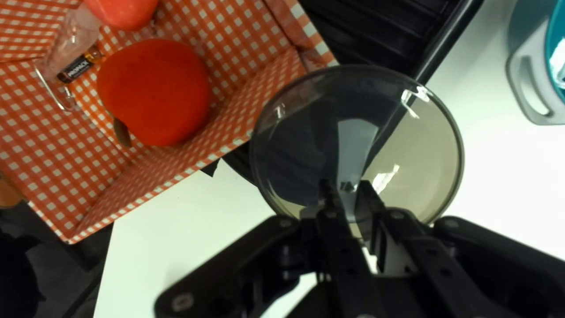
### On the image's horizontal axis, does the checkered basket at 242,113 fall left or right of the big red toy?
Right

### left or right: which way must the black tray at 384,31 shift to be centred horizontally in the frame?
Left

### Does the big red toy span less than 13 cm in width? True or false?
True

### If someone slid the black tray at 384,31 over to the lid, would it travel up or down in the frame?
Down

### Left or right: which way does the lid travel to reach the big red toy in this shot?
Left

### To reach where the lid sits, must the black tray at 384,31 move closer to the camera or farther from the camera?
Closer

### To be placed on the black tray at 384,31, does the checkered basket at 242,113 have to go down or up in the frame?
Up

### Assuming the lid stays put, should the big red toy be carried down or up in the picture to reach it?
Down

